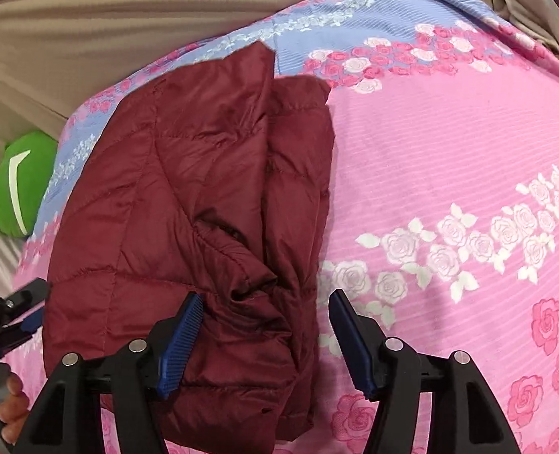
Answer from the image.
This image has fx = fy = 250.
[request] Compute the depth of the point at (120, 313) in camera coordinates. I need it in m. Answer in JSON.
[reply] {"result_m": 0.127}
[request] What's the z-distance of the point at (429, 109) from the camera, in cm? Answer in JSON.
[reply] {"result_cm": 21.2}
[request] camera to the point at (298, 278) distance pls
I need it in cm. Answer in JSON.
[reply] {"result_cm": 14.2}
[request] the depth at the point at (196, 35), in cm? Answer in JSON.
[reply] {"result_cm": 42.1}
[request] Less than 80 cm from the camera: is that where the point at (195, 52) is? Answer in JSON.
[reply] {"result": true}
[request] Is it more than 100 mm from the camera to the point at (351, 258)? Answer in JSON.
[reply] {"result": true}
